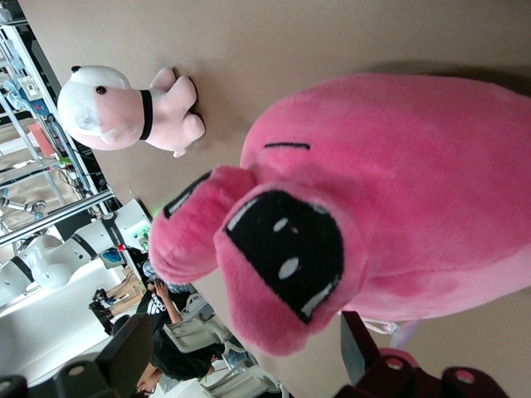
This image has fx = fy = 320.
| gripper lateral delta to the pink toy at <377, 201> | 5.1 cm to the right |
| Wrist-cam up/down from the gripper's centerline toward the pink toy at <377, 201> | up |
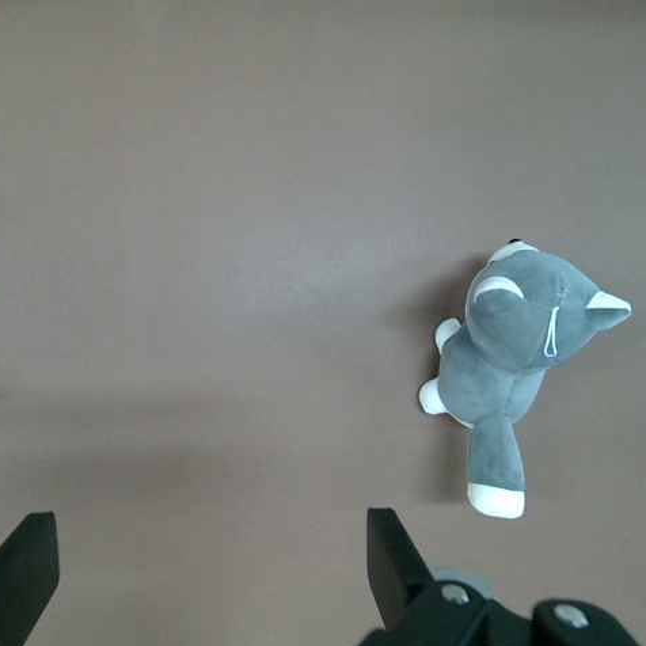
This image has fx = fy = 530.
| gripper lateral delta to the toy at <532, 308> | 26.8 cm to the right |
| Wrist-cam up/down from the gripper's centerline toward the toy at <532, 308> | up |
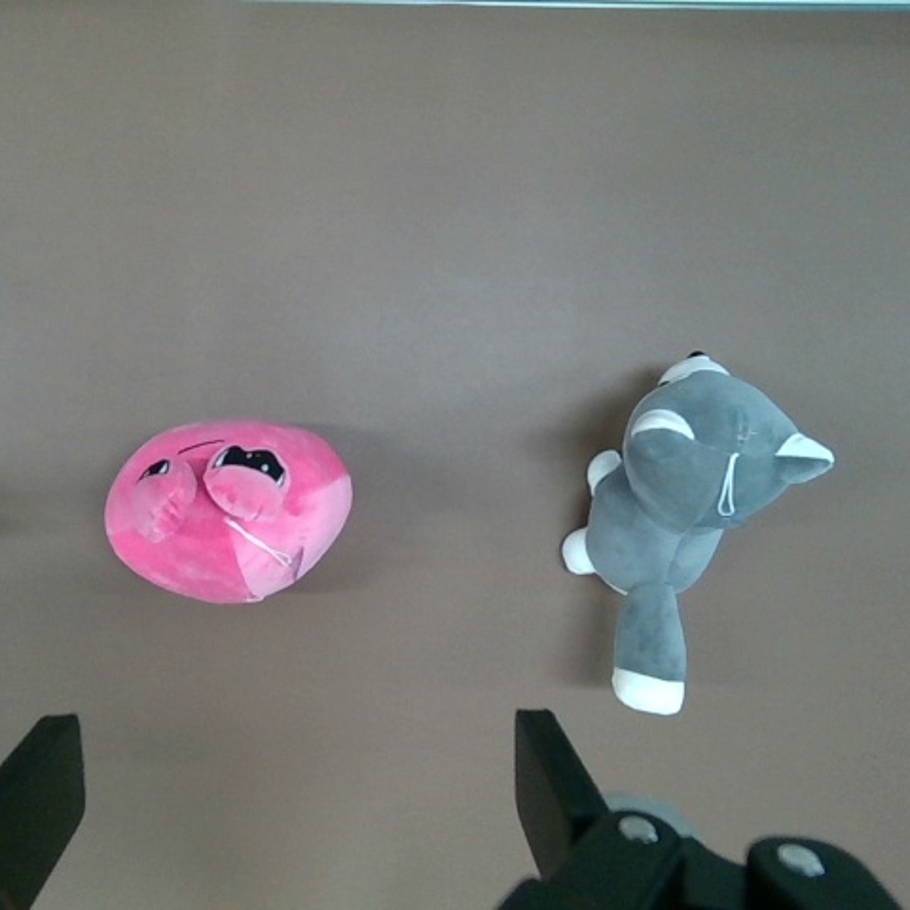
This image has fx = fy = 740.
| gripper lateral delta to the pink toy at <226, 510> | 6.5 cm to the left |
